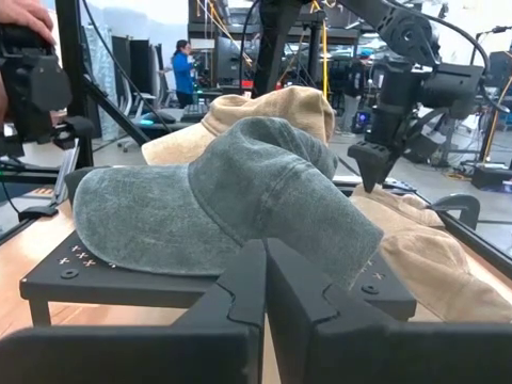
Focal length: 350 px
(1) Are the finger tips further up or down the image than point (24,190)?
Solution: down
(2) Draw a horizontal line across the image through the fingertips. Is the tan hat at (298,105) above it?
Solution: yes
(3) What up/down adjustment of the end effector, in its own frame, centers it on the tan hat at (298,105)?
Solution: 0.022 m up
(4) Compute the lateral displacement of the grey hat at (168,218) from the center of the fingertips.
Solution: 0.051 m to the left
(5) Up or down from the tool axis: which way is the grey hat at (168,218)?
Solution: down
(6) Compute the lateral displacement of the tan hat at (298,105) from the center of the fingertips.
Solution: 0.047 m to the right
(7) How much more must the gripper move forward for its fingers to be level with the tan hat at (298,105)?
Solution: 0.220 m
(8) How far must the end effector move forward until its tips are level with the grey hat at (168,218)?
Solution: 0.098 m
